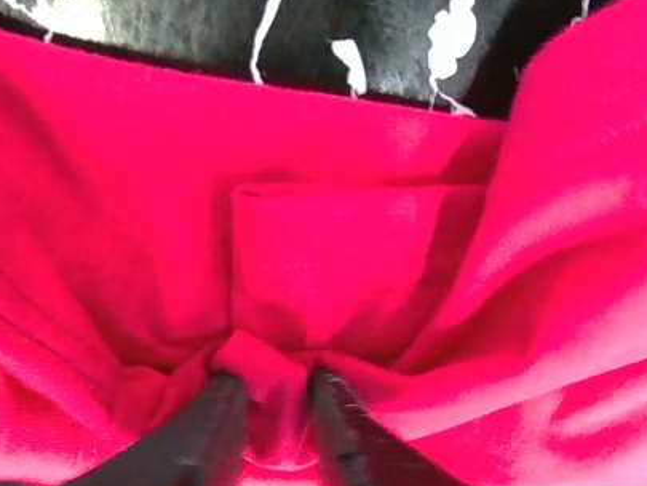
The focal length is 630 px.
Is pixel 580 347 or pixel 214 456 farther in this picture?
pixel 580 347

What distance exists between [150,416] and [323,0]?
9.1cm

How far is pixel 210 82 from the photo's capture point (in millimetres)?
120

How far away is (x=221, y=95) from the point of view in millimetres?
121

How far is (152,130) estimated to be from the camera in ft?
0.396

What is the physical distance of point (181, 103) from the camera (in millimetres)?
120

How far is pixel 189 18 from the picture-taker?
0.118 meters

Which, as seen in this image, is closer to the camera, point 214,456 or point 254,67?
point 214,456

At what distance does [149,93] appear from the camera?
118 mm

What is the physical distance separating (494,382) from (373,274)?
0.033m

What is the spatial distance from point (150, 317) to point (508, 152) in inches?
3.15

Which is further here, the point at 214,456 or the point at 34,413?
the point at 34,413

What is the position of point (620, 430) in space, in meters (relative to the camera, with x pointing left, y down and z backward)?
(-0.070, 0.044, -0.146)

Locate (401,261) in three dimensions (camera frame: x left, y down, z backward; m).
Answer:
(-0.016, 0.004, -0.131)

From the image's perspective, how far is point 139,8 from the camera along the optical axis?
11.6 cm

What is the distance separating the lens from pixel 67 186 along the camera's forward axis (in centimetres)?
12.3

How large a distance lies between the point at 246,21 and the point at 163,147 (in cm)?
2.8

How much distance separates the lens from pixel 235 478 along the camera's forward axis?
13.8 cm

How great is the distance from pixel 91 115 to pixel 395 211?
61 millimetres

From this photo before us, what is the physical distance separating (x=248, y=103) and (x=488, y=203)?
0.050 metres

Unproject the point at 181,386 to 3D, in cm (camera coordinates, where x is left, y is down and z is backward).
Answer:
(3.1, 3.1, -13.1)
